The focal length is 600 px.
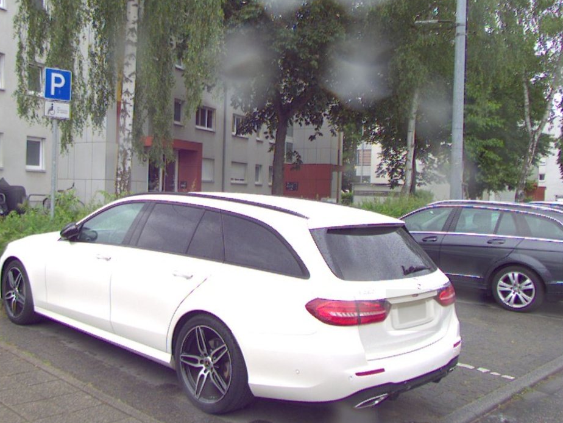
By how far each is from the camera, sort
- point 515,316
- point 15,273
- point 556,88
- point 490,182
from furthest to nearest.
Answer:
point 490,182 → point 556,88 → point 515,316 → point 15,273

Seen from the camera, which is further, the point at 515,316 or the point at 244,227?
the point at 515,316

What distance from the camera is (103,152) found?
21.0 meters

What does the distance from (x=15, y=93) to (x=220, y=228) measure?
863 centimetres

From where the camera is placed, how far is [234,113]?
3544 centimetres

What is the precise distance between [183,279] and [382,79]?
834 inches

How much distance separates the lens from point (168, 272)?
14.9ft

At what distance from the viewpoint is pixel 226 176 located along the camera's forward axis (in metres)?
34.1

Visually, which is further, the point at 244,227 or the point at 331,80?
the point at 331,80

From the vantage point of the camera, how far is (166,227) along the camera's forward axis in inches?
183

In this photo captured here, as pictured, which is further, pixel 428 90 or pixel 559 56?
pixel 559 56

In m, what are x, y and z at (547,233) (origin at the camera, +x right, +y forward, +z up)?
(3.70, 9.49, -0.29)

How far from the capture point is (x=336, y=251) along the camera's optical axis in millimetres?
3942

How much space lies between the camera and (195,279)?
4338 mm

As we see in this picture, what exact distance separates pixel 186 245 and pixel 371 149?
2462 inches

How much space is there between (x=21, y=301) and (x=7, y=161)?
15380 millimetres

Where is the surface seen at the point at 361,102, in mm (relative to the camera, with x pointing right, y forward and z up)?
(3149, 25816, 4293)

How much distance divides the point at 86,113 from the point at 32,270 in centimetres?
825

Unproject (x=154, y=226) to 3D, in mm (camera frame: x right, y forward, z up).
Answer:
(-1036, 4848, -114)

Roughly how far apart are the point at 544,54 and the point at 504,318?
28.2 meters

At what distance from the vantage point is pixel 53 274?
18.3ft

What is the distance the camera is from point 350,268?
392 centimetres

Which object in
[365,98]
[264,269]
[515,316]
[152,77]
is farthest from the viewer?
[365,98]
